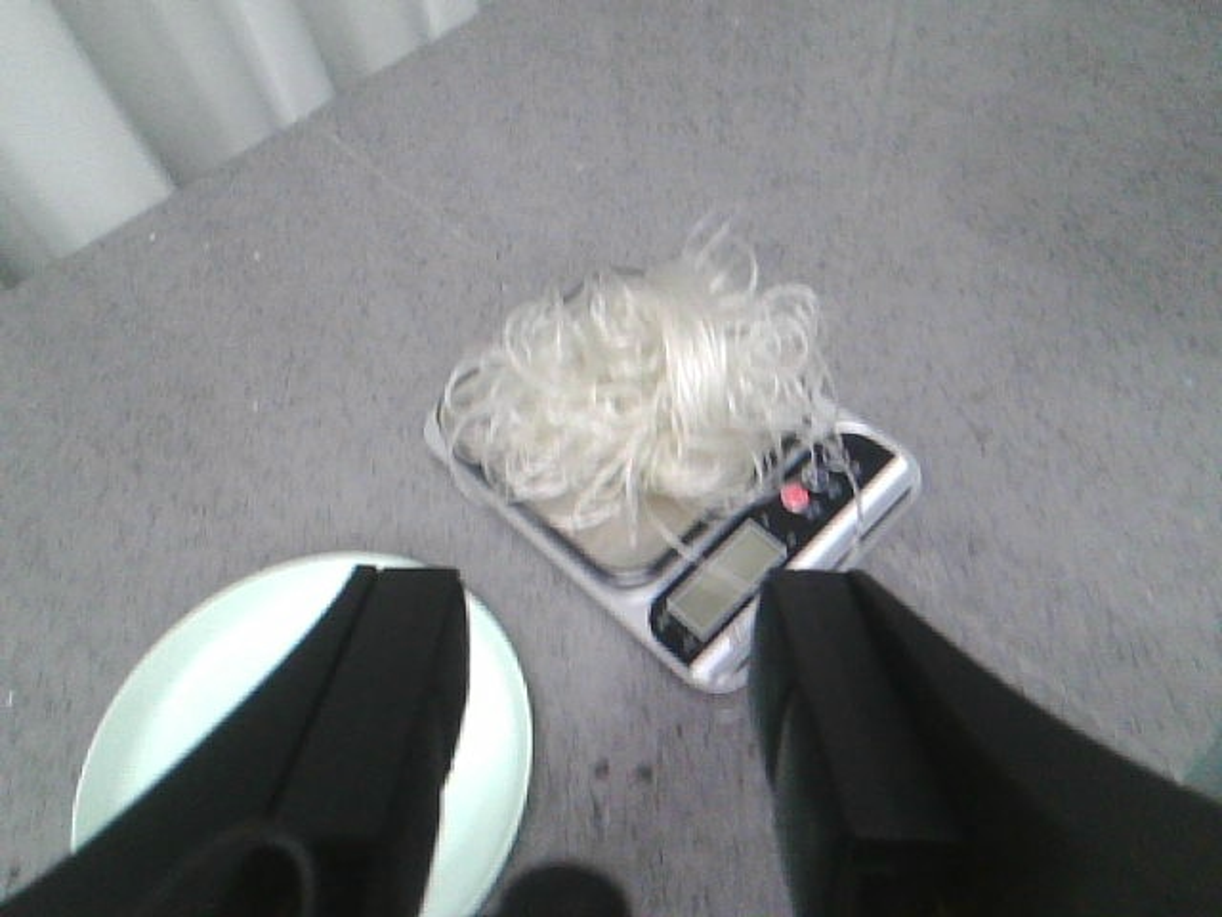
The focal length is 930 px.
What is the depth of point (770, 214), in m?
0.56
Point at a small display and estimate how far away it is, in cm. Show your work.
Position in the image: (715, 591)
Opposite edges: (682, 622), (770, 535)
Span in pixels = √((770 - 682)² + (622 - 535)²) = 124 px
Real span ≈ 5.5 cm
Depth = focal length · real span / span in pixels = 930 · 5.5 / 124 = 41.2 cm
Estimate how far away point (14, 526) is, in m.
0.48
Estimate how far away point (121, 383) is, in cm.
53.2
